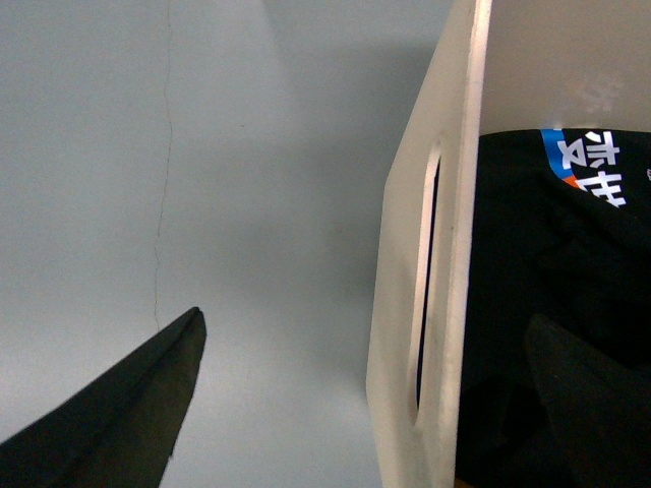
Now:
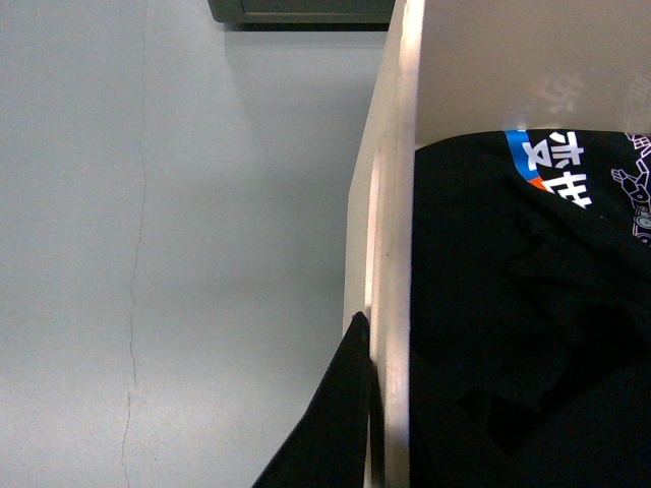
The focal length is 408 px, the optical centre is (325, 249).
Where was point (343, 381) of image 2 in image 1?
on the gripper
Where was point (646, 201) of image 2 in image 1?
out of view
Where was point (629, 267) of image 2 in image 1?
out of view
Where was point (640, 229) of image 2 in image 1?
out of view
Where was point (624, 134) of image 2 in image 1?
out of view
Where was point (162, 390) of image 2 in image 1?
hidden
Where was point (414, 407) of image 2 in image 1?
on the gripper
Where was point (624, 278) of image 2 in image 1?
out of view
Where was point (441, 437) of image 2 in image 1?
on the gripper
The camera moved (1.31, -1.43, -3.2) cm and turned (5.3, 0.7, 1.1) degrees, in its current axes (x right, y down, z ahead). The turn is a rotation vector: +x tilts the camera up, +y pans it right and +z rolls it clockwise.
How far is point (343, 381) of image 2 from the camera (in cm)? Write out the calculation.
In image 1: it moves with the camera, so can't triangulate
Depth by eye ≈ 7.2 cm
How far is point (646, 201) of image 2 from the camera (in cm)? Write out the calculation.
In image 1: out of view, so can't triangulate
Depth by eye ≈ 25.3 cm
